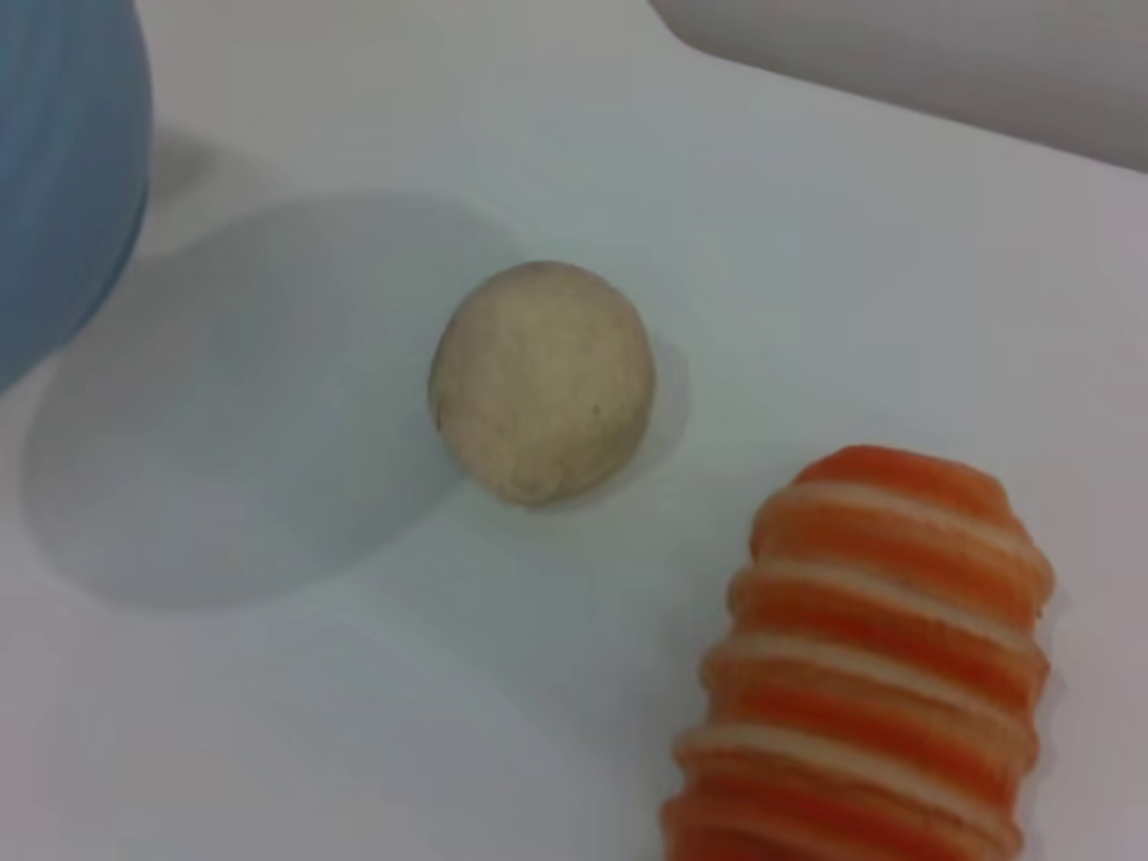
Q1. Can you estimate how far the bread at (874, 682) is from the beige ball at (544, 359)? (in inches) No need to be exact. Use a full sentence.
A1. The bread at (874, 682) lies at a distance from the beige ball at (544, 359) of about 4 inches.

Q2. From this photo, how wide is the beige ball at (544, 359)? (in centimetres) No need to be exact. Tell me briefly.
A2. The beige ball at (544, 359) measures 5 centimetres across.

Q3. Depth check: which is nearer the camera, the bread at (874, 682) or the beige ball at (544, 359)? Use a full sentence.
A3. Between the bread at (874, 682) and the beige ball at (544, 359), the one closer to the camera is the bread.

